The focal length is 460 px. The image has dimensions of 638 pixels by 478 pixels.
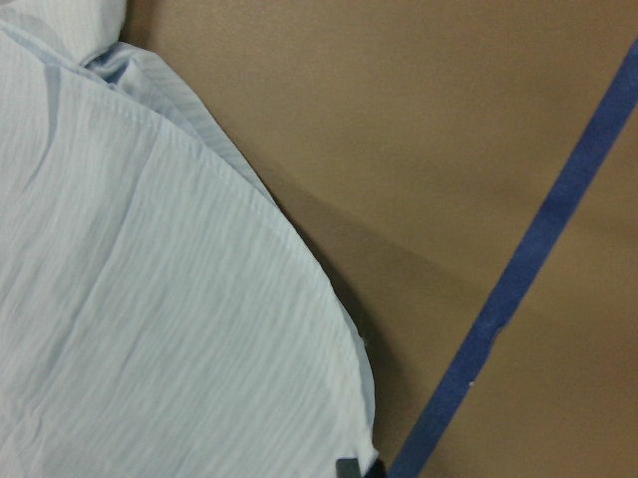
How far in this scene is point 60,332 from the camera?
219 mm

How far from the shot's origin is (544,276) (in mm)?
158

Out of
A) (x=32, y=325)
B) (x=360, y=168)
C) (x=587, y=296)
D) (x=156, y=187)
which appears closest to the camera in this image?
(x=587, y=296)

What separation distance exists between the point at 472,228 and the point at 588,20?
78 millimetres

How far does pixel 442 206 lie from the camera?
168 mm

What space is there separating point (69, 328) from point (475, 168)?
194 millimetres

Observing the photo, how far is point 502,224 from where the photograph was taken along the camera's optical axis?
161mm

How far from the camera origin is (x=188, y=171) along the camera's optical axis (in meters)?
0.20

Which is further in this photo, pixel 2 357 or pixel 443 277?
pixel 2 357

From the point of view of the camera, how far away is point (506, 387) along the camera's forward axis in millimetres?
163

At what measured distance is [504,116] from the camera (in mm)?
160

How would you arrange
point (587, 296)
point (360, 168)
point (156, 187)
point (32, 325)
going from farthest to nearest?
point (32, 325), point (156, 187), point (360, 168), point (587, 296)

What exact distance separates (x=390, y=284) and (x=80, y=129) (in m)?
0.15

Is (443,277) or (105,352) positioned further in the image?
(105,352)

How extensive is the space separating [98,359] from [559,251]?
199 mm

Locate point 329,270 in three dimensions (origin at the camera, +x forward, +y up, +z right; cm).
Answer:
(18.2, -1.3, 0.4)

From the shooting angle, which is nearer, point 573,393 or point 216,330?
point 573,393

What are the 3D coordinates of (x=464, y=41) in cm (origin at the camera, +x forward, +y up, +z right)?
(16.3, 7.0, 5.1)

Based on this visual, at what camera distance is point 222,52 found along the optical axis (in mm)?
193

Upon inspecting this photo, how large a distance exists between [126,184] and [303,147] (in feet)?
0.27

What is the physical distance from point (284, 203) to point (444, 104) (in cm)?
7.2

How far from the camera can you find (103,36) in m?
0.19

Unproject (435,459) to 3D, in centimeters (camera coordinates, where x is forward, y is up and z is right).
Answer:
(17.1, -8.3, 4.3)
